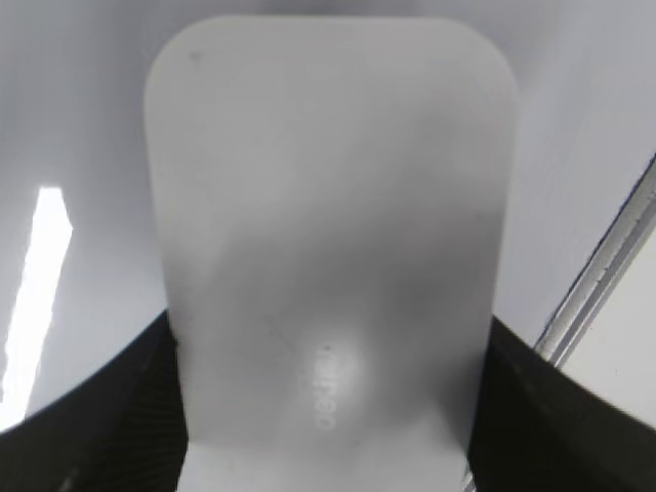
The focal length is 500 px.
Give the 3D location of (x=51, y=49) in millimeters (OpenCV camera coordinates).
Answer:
(-59, -38, 108)

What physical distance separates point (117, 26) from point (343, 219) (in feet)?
0.22

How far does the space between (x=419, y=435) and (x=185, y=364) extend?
5.2 centimetres

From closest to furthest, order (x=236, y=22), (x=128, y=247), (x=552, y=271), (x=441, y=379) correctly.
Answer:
(x=236, y=22) < (x=441, y=379) < (x=128, y=247) < (x=552, y=271)

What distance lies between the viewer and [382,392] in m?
0.10

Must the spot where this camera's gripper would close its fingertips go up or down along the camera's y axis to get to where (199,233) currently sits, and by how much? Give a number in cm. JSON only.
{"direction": "up", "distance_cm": 2.4}

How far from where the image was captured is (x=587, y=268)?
7.91 inches

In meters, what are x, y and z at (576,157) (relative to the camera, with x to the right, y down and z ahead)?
(0.083, -0.023, 0.170)

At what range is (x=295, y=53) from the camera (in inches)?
3.30

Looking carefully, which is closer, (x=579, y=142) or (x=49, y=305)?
(x=49, y=305)

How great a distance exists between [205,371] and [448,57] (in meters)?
0.08

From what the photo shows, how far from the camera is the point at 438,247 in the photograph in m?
0.09

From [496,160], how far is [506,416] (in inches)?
1.72

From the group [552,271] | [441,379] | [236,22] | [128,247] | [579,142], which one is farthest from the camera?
[552,271]

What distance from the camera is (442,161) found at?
0.09 metres

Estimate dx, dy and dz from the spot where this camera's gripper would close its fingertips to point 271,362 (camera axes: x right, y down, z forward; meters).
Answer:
(-0.011, 0.002, -0.018)

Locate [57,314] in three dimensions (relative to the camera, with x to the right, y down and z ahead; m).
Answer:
(-0.073, 0.023, 0.136)

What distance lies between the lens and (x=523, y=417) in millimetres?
78

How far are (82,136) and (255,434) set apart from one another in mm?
78

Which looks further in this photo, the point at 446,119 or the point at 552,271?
the point at 552,271

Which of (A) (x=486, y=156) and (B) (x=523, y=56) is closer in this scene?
(A) (x=486, y=156)

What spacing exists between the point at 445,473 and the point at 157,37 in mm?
116

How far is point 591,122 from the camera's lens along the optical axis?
165 millimetres

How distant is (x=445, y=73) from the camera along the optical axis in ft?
0.28

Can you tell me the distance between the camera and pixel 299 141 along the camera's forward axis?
0.09 m

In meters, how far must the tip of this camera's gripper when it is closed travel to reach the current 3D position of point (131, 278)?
0.06

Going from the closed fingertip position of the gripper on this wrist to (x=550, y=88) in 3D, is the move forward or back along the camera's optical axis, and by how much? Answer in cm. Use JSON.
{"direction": "forward", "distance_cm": 3.3}
